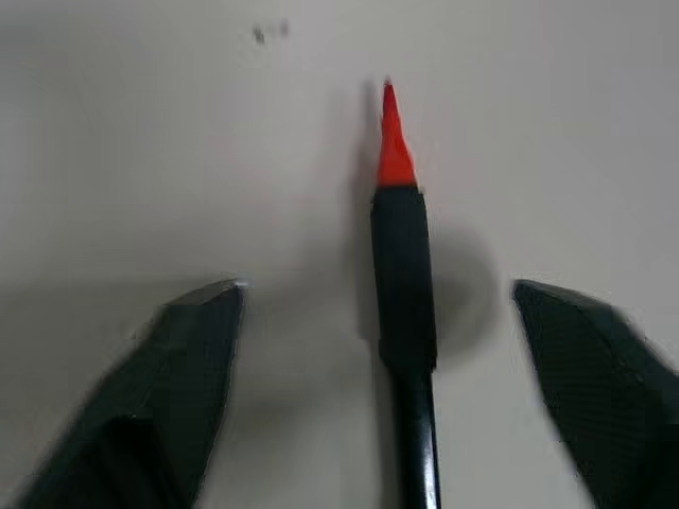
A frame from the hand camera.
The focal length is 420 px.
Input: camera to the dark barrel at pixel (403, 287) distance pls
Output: 105 millimetres.
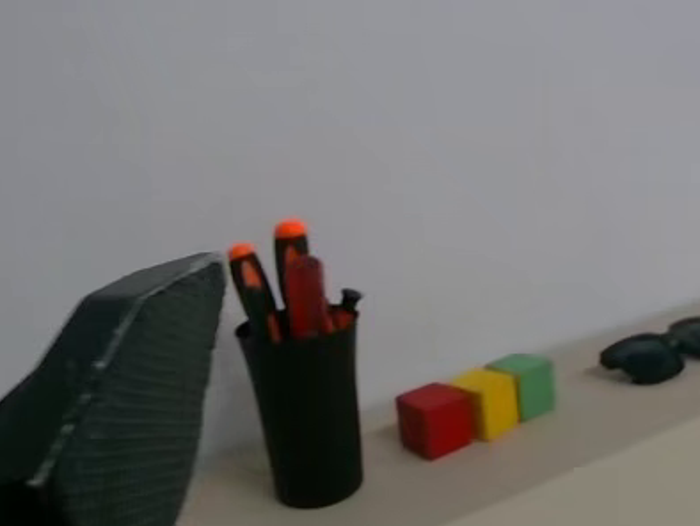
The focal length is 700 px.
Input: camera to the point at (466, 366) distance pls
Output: 674 millimetres.
